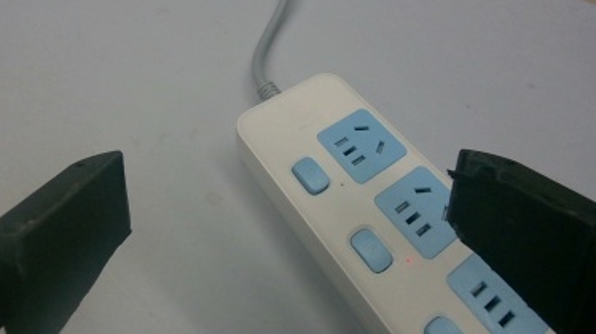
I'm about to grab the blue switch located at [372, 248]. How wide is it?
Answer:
1.1 cm
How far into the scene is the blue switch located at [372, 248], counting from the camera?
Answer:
14.7 cm
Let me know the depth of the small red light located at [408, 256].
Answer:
14.5 cm
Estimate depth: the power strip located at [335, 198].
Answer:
15.9 cm
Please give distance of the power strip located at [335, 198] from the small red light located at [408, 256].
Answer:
3.9 cm
